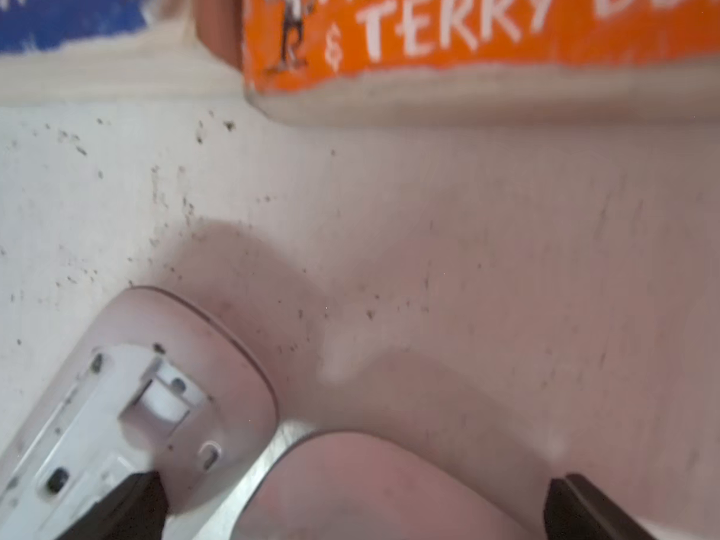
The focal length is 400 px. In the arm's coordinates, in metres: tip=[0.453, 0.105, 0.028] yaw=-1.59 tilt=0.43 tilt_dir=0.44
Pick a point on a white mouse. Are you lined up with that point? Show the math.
White mouse: at (398, 510)
Where the gripper would land: (365, 498)
Offset right in the picture ~ 0.008 m
Offset up in the picture ~ 0.001 m
Picture right, in the arm's axes = (cos(yaw), sin(yaw)) = (cos(-1.59), sin(-1.59)) = (-0.019, -1.000)
Picture up, in the arm's axes = (-sin(yaw), cos(yaw)) = (1.000, -0.019)
Move = offset right * picture right + offset up * picture up = 0.008 * (-0.019, -1.000) + 0.001 * (1.000, -0.019) = (0.001, -0.008) m
New position = tip + move = (0.453, 0.105) + (0.001, -0.008) = (0.454, 0.097) m
Distance to move = sqrt(0.001**2 + (-0.008)**2) = 0.008 m
Lined up (within 0.02 m)? 0.008 < 0.02, so yes
